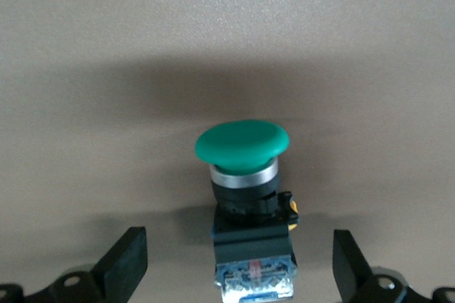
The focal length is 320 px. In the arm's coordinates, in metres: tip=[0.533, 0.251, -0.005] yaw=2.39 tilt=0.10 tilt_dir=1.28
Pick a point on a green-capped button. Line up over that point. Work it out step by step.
Green-capped button: pixel (242, 146)
Spot straight below the gripper: (242, 237)
Gap right in the picture ≈ 0.001 m
Gap up in the picture ≈ 0.056 m
Picture right, in the arm's axes = (cos(yaw), sin(yaw)) = (cos(2.39), sin(2.39)) = (-0.731, 0.683)
Picture up, in the arm's axes = (-sin(yaw), cos(yaw)) = (-0.683, -0.731)
Move = gap right * picture right + gap up * picture up = 0.001 * (-0.731, 0.683) + 0.056 * (-0.683, -0.731) = (-0.039, -0.040) m
New position = tip + move = (0.533, 0.251) + (-0.039, -0.040) = (0.494, 0.211) m
Length of the move = sqrt((-0.039)^2 + (-0.040)^2) = 0.056 m
Already lined up (within 0.02 m)? 0.056 >= 0.02, so no
